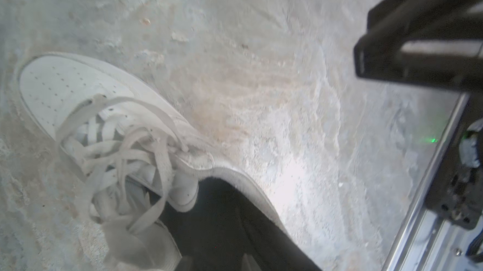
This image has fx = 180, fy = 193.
How should I move — left/right, up/down — so the gripper aims at the white shoe seen at (x=119, y=132)? Give it in metres. Count right and down as positive.
-0.070, -0.044
depth from camera for the white shoe seen at (x=119, y=132)
Give it in metres.
0.131
